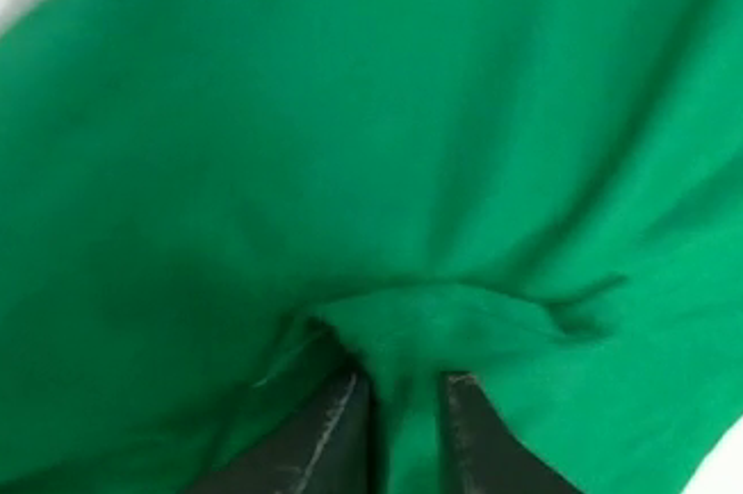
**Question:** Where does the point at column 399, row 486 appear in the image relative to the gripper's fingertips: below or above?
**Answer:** below

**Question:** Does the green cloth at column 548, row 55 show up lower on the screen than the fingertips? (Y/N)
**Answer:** N

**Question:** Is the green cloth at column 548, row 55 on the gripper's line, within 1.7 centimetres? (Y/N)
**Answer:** N

